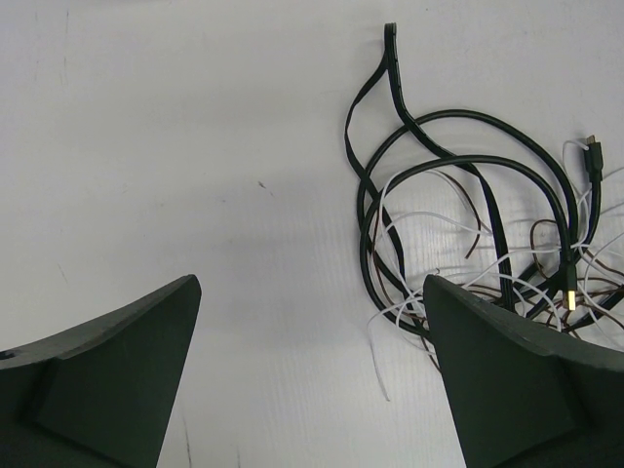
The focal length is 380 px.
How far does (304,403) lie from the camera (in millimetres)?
298

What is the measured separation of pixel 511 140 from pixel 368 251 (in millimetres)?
133

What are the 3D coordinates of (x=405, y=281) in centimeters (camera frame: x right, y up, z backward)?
(6.6, -3.0, -28.0)

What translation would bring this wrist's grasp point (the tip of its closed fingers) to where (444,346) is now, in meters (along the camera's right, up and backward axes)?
(0.045, -0.019, 0.022)

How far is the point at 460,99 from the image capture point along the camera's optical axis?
283 mm

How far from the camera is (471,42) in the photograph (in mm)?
282

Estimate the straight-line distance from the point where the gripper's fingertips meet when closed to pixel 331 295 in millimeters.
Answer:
148

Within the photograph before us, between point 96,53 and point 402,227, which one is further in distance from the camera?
point 96,53

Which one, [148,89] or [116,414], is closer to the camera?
[116,414]

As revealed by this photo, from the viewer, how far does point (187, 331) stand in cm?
13.7

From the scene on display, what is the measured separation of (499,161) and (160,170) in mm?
258

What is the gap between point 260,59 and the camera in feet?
0.977

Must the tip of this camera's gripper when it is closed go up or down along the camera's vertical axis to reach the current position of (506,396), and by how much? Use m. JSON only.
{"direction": "down", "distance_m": 0.018}

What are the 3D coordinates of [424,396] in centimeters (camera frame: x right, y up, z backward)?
(8.4, -11.9, -29.0)

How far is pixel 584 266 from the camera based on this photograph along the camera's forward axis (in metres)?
0.276

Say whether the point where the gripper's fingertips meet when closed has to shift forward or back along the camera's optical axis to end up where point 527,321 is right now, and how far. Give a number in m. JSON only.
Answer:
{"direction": "back", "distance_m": 0.053}

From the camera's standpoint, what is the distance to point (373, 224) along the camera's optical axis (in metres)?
0.291

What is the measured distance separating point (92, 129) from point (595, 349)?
0.355 metres

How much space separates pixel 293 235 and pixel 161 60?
177 millimetres

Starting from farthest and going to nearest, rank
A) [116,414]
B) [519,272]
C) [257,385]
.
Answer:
1. [257,385]
2. [519,272]
3. [116,414]

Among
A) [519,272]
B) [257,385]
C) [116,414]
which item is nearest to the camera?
[116,414]

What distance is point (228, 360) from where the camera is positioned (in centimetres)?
30.4

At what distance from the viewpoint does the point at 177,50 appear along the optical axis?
30.4 cm

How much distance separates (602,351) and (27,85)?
413 mm

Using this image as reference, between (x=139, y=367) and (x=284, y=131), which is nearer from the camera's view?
(x=139, y=367)

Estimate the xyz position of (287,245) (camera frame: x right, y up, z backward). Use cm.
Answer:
(-2.1, -0.4, -29.8)
